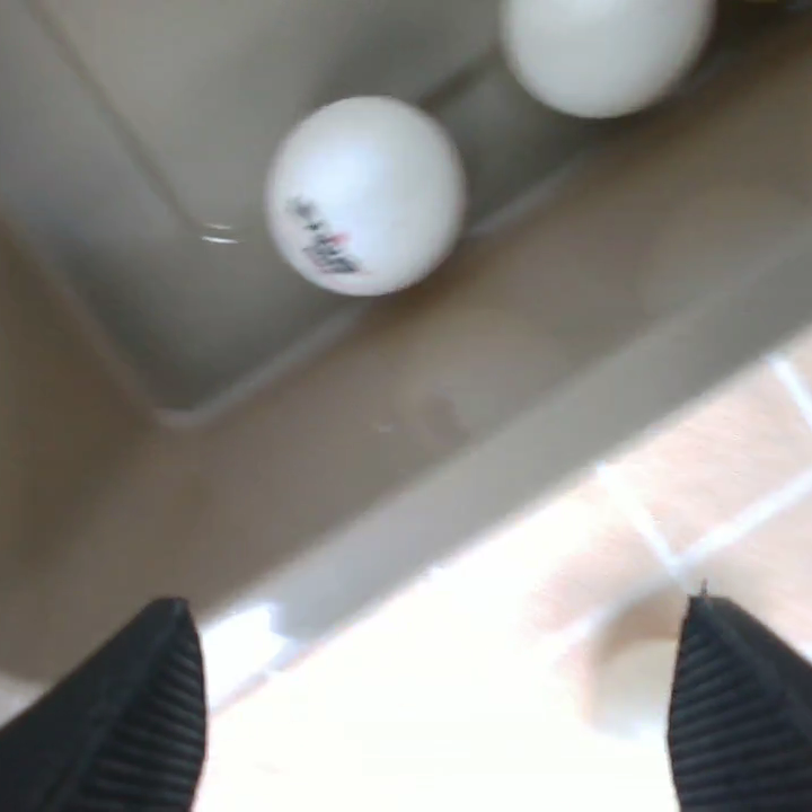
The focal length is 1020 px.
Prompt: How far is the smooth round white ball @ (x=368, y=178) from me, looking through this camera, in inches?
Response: The depth of the smooth round white ball @ (x=368, y=178) is 7.6 in.

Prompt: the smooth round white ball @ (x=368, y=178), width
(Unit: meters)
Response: To fit around the smooth round white ball @ (x=368, y=178), the fingers should spread 0.041 m.

